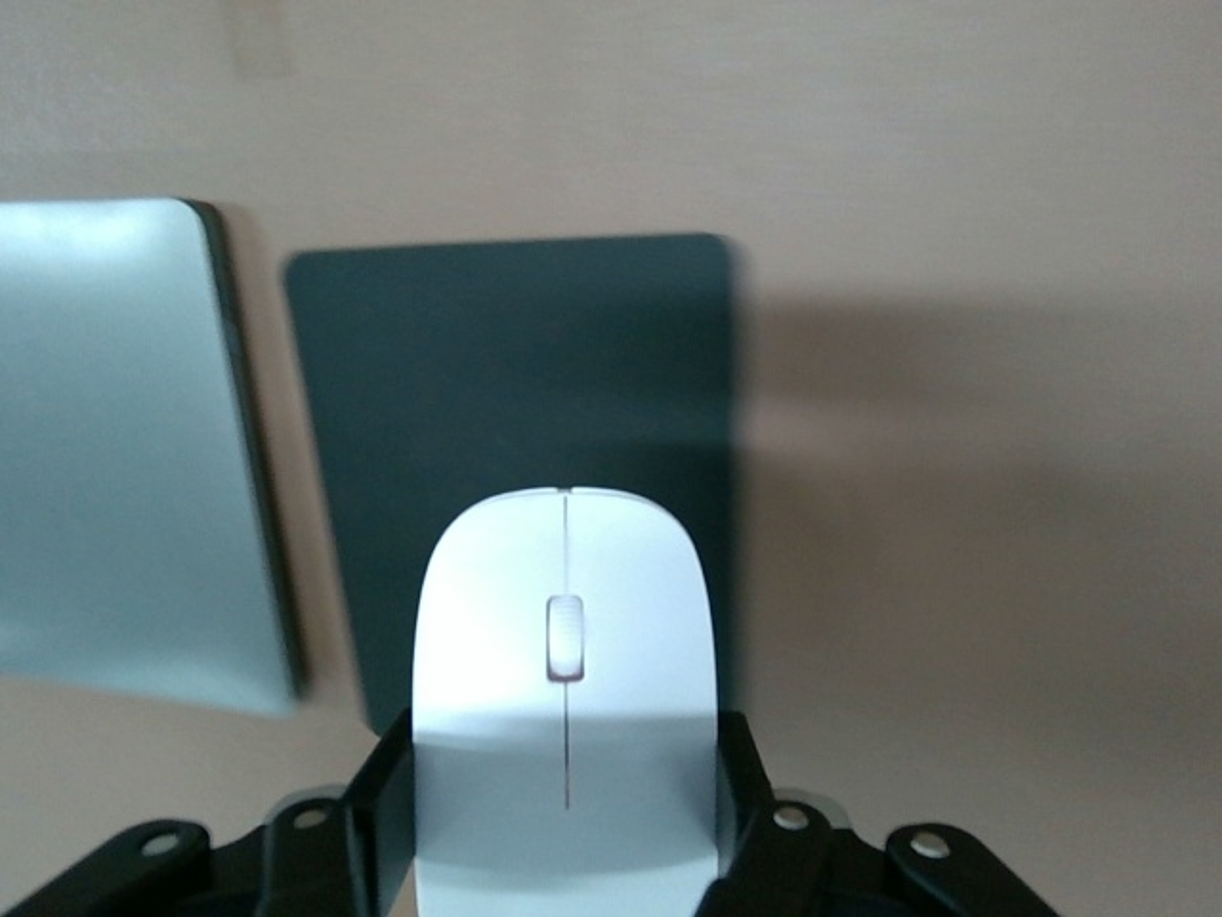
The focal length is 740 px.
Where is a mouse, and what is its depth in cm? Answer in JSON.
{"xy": [566, 669], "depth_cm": 14.2}
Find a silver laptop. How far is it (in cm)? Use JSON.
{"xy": [142, 583], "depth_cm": 31.0}
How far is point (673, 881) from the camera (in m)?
0.143
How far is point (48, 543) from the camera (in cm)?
31.4
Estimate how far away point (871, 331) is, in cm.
22.2
